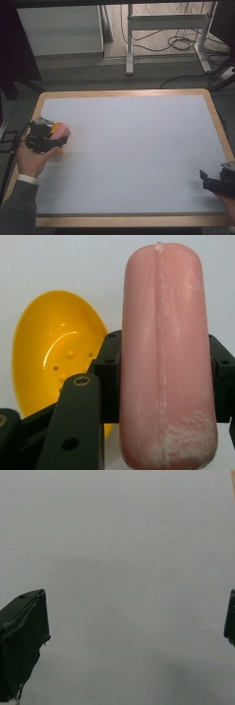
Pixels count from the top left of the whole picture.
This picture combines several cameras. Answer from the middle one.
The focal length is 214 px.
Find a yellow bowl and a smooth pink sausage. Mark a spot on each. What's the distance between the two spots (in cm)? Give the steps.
Yellow bowl: at (52, 353), depth ≈ 18.4 cm
Smooth pink sausage: at (164, 353), depth ≈ 7.3 cm
Offset across the image ≈ 8.6 cm
Depth offset = 18.4 - 7.3 = 11.1 cm
Distance = √(offset across the image² + depth offset²) = √(8.6² + 11.1²) = 14.0 cm
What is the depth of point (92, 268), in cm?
25.9
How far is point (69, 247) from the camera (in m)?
0.271
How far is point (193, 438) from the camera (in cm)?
6.6
